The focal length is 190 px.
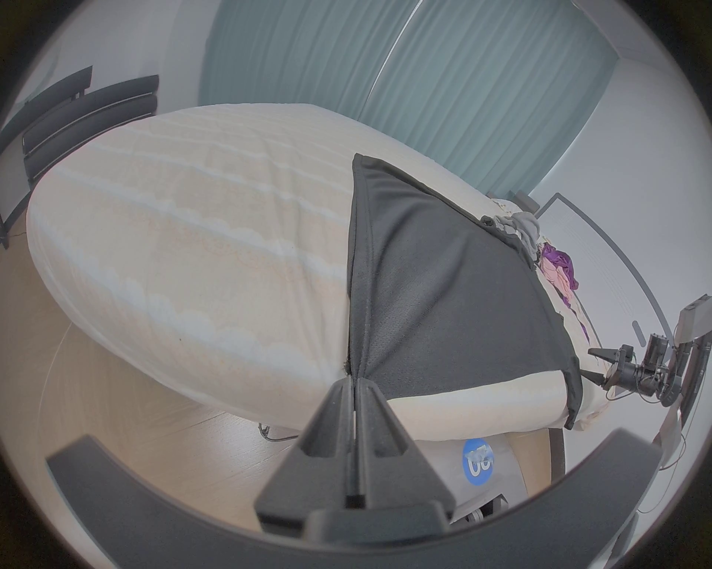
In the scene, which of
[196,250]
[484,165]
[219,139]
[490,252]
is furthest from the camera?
[484,165]

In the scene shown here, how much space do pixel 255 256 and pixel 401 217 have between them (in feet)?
0.625

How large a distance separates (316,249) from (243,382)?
112mm

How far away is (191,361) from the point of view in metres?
0.093

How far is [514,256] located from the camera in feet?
1.363

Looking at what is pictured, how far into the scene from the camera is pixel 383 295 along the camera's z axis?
15.4 centimetres

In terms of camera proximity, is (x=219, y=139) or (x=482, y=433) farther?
(x=219, y=139)

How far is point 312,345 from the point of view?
0.373 feet

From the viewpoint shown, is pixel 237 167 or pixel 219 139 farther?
pixel 219 139

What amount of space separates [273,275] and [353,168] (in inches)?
10.71

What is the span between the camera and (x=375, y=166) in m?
0.345

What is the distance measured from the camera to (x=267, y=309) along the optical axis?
4.48 inches

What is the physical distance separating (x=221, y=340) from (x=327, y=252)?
0.104 meters

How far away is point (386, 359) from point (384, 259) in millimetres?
96

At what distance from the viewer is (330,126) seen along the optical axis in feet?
1.696

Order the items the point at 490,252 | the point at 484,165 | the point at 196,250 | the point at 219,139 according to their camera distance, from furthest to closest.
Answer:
1. the point at 484,165
2. the point at 490,252
3. the point at 219,139
4. the point at 196,250

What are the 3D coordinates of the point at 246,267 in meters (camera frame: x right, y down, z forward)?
(-0.076, -0.012, 0.123)

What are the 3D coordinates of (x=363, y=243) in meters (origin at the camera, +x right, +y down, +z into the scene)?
(0.008, -0.039, 0.181)

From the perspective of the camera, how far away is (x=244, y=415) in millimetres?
124

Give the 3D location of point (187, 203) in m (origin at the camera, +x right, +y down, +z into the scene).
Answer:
(-0.149, -0.072, 0.128)

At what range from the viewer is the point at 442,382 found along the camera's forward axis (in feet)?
0.416

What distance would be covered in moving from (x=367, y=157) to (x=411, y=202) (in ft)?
0.528

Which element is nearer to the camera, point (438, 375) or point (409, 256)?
point (438, 375)
